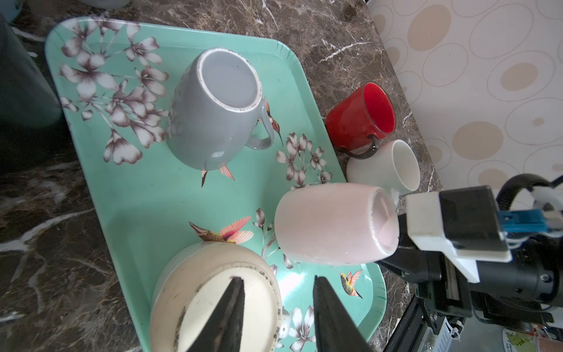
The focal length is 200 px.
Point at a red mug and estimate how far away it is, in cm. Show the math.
Position in the image: (360, 120)
Opposite edges: (344, 99), (376, 139)
Apparent size = √((376 - 344)² + (139 - 99)²) = 51 px
Physical size ≈ 8.1 cm
Distance = focal length · physical size / apparent size = 200 · 8.1 / 51 = 31.8 cm
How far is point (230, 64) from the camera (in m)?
0.16
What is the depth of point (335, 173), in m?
0.34
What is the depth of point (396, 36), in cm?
63.9
